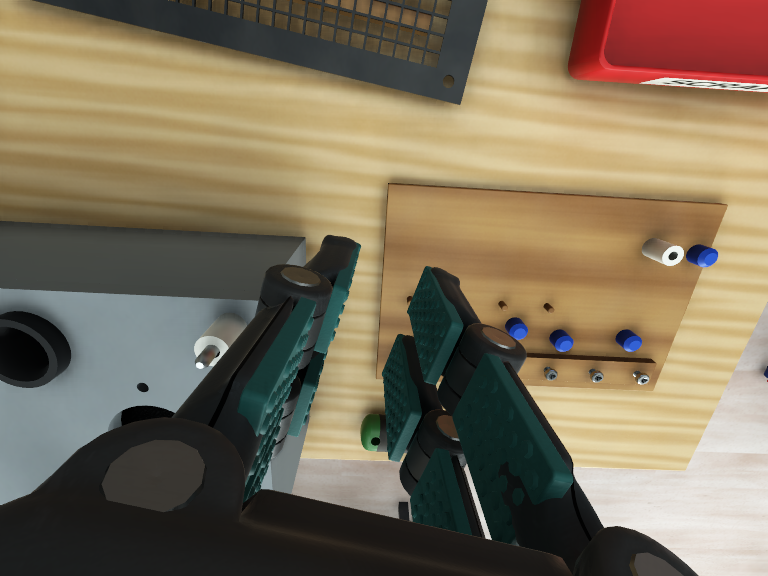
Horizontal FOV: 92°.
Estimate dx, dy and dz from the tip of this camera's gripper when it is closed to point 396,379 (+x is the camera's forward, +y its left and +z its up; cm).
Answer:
(0.1, -0.9, -1.6)

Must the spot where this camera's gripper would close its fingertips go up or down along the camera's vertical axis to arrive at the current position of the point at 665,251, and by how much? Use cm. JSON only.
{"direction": "up", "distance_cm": 4.4}

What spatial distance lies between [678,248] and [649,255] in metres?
0.020

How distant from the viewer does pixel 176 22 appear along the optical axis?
9.36 inches

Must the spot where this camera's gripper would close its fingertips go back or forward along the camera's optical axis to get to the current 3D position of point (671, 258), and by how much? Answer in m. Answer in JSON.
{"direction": "forward", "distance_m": 0.159}

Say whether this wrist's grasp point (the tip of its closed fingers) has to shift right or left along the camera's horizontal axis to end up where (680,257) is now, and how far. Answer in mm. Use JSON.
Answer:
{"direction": "right", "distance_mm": 231}

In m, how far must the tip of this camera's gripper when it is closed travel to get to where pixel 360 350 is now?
0.224

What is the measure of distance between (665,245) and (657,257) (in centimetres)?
1.0

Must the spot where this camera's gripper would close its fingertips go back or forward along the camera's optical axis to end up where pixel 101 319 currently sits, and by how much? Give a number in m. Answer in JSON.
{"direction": "forward", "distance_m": 0.061}

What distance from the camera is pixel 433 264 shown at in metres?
0.308

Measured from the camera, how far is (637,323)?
332mm

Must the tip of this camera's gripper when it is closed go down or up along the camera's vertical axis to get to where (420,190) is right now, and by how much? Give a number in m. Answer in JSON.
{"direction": "up", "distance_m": 0.091}

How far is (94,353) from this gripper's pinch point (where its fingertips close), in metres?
0.165

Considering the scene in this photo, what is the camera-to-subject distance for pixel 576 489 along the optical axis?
0.192 feet

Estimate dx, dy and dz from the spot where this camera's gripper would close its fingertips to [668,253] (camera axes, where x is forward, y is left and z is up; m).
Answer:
(0.154, -0.221, 0.043)

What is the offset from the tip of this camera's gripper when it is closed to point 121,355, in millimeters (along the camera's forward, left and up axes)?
(69, 135, -20)

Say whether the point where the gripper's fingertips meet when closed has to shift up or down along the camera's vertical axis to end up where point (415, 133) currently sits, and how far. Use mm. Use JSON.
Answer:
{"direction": "up", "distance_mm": 132}

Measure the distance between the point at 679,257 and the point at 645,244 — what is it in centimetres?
2.6

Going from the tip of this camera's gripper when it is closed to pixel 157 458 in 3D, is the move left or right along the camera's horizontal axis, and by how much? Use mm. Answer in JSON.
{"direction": "left", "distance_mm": 17}

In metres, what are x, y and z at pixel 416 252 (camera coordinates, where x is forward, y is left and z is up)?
(0.304, -0.027, 0.029)
